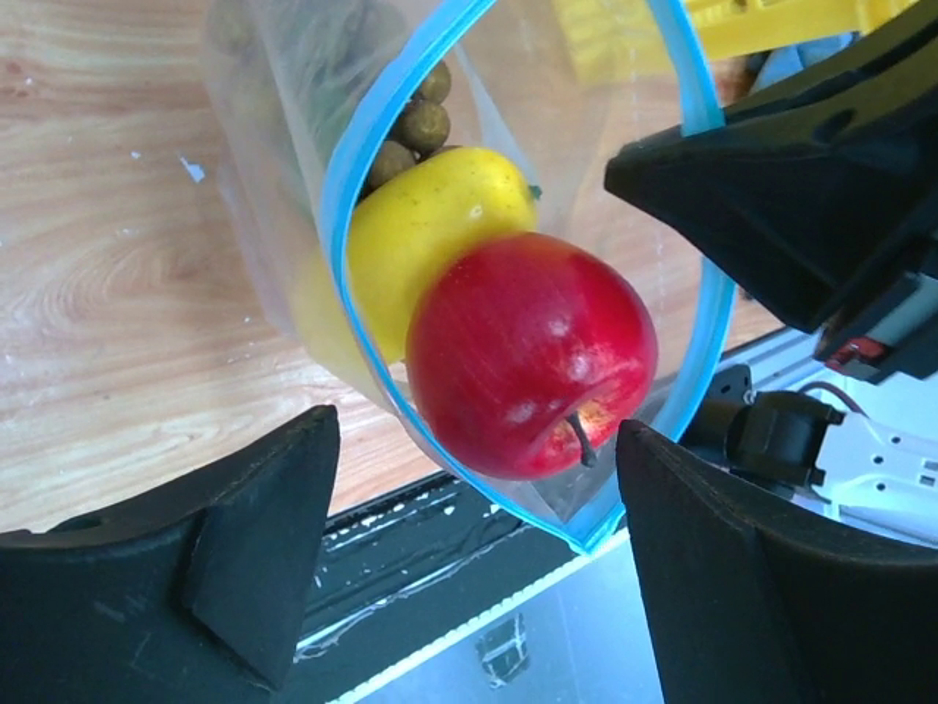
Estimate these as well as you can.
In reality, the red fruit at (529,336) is 7.3 centimeters wide.
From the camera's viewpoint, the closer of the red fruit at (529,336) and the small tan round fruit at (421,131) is the red fruit.
